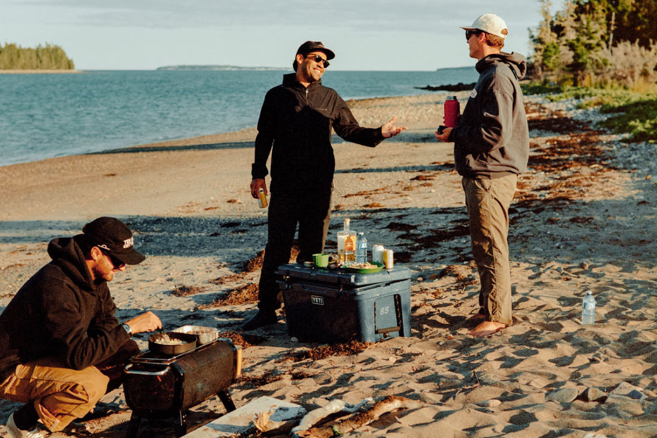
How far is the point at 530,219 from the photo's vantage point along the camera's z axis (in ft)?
32.1

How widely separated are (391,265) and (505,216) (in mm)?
934

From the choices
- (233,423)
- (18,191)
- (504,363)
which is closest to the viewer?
(233,423)

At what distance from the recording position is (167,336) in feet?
14.7

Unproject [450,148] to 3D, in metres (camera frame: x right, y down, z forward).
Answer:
(3.10, -1.80, 18.81)

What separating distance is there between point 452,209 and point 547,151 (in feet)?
20.9

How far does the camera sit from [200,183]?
1559 centimetres

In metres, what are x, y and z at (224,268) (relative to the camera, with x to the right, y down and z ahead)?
(-1.23, 0.58, 8.58)

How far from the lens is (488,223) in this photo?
17.7 ft

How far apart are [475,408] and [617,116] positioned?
1803cm

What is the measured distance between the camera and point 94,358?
4194mm

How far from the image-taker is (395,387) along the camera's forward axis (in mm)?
4650

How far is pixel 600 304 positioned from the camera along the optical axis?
6202 millimetres

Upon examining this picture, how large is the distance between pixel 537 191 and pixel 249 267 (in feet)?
18.1

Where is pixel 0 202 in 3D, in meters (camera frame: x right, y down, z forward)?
(-6.72, -0.34, 14.66)

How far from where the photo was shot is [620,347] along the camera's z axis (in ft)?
16.9

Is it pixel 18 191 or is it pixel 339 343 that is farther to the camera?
pixel 18 191

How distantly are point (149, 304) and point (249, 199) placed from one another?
596 cm

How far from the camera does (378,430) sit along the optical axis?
3971mm

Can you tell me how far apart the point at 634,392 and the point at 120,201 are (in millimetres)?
11244

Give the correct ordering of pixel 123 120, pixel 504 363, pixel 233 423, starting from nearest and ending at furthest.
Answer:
pixel 233 423, pixel 504 363, pixel 123 120

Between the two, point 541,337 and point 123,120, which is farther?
point 123,120

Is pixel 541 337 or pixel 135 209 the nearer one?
pixel 541 337
